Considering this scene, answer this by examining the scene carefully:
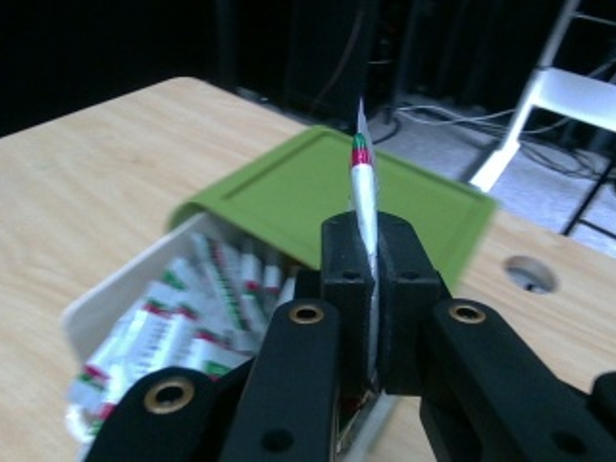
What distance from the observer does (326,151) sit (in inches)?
11.27

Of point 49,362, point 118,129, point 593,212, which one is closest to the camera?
point 49,362

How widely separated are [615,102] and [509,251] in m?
1.564

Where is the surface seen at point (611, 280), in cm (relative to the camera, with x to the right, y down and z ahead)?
(29.6, 4.8, 39.6)

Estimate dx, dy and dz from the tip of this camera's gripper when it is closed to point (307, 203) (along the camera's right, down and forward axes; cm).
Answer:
(-1.3, -2.2, 12.6)

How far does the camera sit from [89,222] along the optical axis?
0.394 metres

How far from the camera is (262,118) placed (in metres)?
0.584

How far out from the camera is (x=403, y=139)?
186.5cm

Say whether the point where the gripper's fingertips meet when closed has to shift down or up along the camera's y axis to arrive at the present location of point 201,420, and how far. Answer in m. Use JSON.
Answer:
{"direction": "down", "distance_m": 0.017}

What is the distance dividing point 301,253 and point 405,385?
123mm

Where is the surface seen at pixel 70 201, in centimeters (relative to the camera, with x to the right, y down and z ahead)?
(-23.2, -2.9, 41.5)

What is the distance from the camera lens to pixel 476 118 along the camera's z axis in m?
2.017

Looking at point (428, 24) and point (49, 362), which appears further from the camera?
point (428, 24)

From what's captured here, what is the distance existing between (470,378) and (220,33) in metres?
1.251

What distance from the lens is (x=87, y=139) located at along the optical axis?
1.644 feet

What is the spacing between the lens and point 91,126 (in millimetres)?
525

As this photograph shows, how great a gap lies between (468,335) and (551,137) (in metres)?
2.205

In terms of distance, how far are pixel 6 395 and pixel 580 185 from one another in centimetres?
195.0

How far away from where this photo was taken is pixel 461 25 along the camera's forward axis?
74.63 inches

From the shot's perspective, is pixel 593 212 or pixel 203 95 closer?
pixel 203 95

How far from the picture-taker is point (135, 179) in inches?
17.71

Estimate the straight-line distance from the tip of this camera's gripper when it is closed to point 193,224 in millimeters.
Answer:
140

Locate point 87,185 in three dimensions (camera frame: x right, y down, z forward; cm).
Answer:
(-22.6, -4.7, 43.5)

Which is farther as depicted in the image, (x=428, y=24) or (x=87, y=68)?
(x=428, y=24)

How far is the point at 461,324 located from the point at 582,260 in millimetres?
431

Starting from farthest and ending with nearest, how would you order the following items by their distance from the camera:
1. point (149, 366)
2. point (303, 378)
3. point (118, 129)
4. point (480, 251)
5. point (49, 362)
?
point (118, 129) > point (480, 251) > point (49, 362) > point (149, 366) > point (303, 378)

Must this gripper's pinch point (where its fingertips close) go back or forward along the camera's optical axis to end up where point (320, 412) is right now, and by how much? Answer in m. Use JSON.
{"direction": "back", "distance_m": 0.062}
